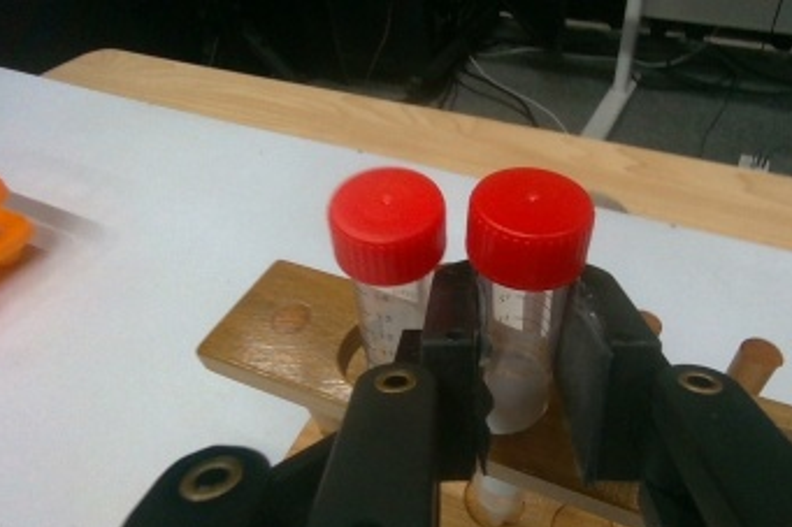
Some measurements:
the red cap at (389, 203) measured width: 0.8 inches
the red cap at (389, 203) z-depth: 3.5 inches
